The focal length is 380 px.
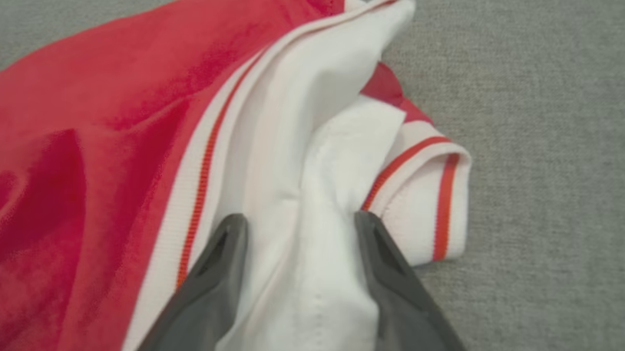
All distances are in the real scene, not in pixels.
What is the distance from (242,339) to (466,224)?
0.07 metres

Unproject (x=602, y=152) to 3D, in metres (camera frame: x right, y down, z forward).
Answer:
(0.092, -0.007, 0.125)

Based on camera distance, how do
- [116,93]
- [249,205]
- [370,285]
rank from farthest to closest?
[116,93] > [249,205] > [370,285]

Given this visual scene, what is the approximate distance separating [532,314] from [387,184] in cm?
5.1

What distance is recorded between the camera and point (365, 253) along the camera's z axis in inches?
3.49

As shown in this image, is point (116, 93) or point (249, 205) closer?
point (249, 205)

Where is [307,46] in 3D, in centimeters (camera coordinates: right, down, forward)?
(-0.2, -3.9, 11.7)

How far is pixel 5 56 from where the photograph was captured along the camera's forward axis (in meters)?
0.19

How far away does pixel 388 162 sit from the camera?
0.12m

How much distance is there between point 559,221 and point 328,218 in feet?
0.23

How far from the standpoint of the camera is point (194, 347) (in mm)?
70

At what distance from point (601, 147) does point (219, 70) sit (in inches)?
5.22

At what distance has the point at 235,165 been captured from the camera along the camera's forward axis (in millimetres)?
108

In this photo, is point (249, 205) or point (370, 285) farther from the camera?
point (249, 205)

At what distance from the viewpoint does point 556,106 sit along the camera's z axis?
5.38 inches

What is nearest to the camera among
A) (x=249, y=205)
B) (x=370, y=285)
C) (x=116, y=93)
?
(x=370, y=285)

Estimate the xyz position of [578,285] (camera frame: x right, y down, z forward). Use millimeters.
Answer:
(72, 30, 104)

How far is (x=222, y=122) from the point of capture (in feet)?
0.36

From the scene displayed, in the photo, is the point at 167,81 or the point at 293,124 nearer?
the point at 293,124

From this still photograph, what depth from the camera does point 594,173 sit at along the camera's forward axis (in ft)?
0.40

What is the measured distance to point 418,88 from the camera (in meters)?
0.15

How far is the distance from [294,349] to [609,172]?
11.1 centimetres

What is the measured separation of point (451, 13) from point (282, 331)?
5.89 inches
